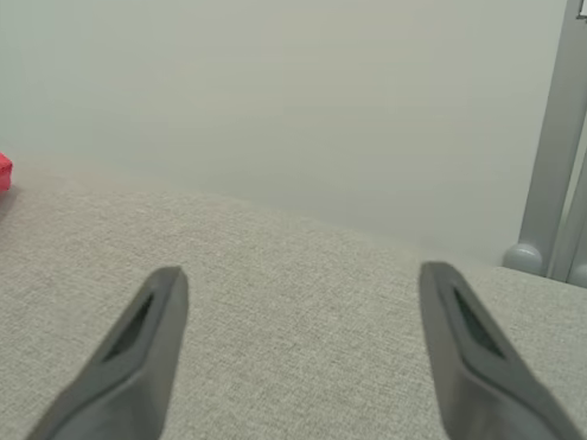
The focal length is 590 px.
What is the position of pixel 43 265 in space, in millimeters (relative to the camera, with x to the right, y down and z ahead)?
(-140, 26, 326)

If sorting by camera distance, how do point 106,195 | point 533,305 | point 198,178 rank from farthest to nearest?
1. point 198,178
2. point 106,195
3. point 533,305

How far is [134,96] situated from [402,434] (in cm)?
72.5

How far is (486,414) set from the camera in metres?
0.08

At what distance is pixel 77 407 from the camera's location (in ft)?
0.26

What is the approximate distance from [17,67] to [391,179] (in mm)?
654

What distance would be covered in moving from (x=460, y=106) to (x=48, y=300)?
1.515 ft

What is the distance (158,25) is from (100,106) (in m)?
0.18

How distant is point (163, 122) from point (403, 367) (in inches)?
25.82

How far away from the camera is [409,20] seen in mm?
603

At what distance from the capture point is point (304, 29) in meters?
0.67

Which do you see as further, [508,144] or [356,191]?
[356,191]

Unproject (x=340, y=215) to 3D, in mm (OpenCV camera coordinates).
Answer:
(61, -5, 733)

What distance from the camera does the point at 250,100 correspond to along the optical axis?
0.74 metres

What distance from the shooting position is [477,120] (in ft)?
1.99

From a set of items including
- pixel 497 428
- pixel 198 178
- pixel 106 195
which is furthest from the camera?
pixel 198 178

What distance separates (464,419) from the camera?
86mm

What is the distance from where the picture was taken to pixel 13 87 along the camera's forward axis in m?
0.97

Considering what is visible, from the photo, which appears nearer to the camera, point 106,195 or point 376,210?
point 106,195

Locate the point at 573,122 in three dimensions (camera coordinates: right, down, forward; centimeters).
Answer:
(26.6, -9.1, 56.1)

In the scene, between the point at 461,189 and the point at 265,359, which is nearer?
the point at 265,359

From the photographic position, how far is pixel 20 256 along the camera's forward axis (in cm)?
33.4

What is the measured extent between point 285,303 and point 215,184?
1.796ft
